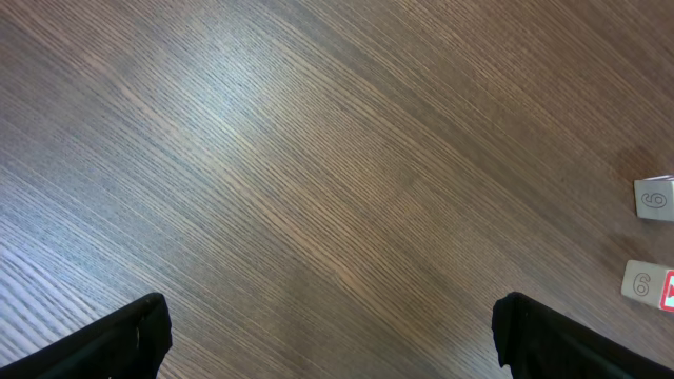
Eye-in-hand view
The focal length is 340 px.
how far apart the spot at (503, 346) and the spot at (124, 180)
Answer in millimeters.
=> 243mm
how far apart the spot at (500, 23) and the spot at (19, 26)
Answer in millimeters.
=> 336mm
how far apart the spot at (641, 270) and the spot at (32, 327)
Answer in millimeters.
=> 444mm
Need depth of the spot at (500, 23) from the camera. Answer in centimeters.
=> 25.7cm
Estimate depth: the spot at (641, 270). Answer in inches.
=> 10.3in
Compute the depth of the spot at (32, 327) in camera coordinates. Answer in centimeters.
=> 23.1cm
